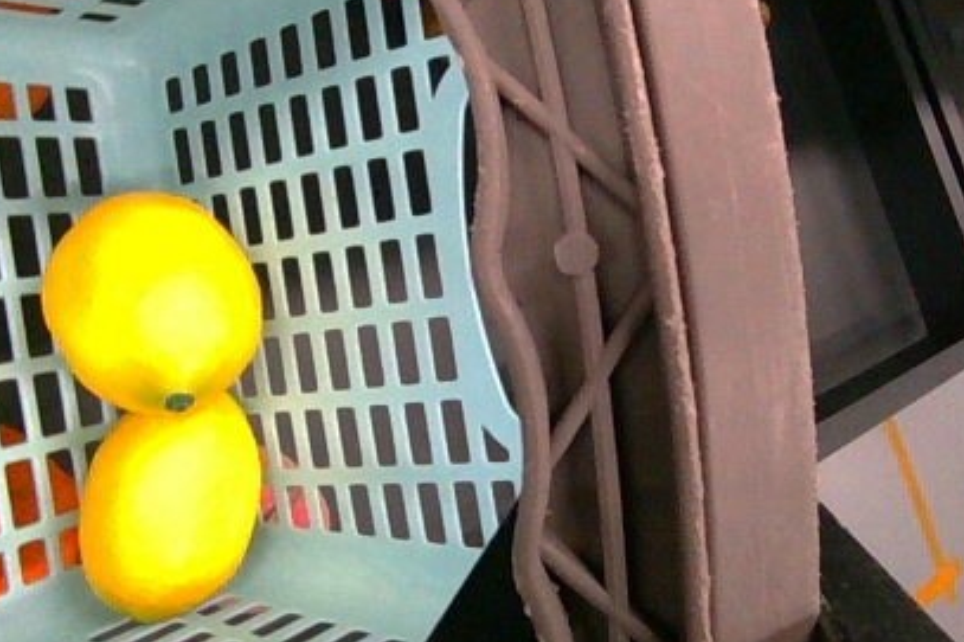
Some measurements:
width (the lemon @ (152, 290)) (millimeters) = 59
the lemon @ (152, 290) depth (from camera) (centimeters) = 28.4
